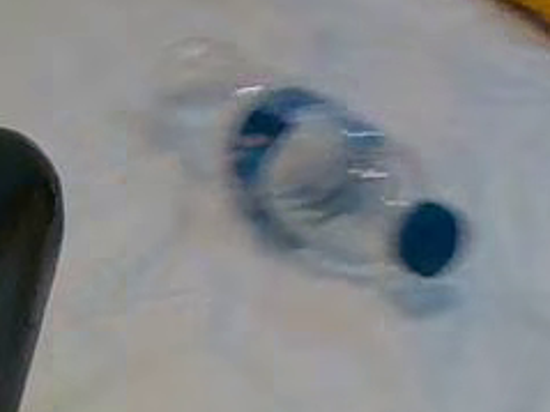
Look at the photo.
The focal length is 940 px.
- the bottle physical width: 65 millimetres
